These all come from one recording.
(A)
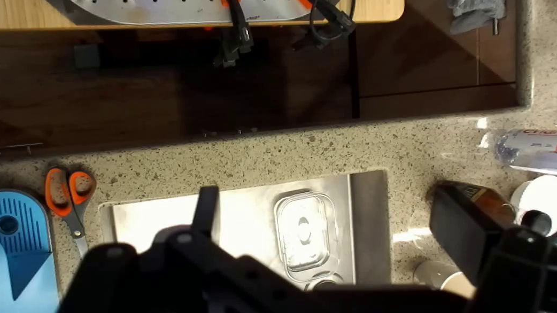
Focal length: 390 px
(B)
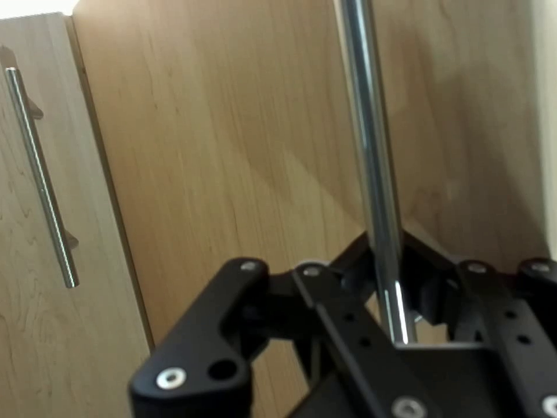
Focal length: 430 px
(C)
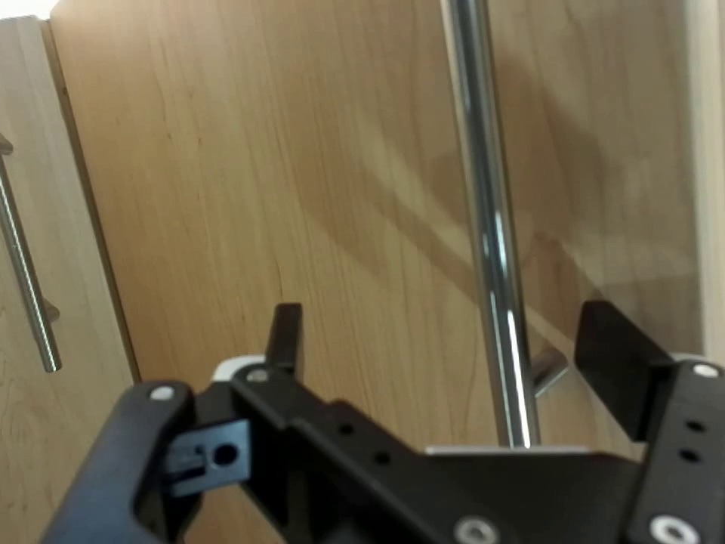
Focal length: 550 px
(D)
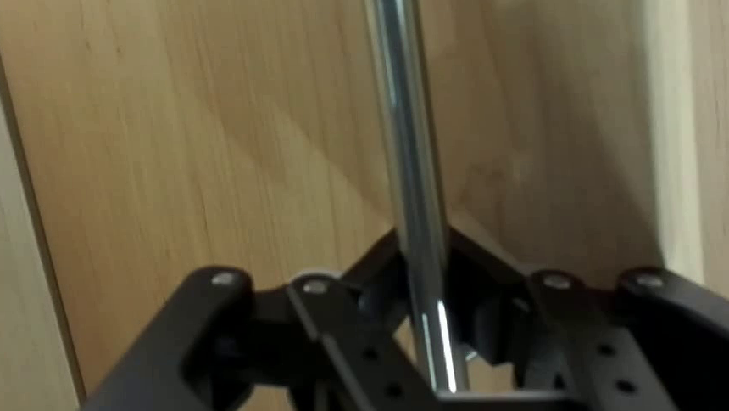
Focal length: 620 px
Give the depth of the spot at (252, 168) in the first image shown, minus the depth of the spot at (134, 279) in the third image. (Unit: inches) 10.7 in
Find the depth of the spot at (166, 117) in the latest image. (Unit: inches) 16.6 in
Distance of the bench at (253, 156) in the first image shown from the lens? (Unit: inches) 27.5 in
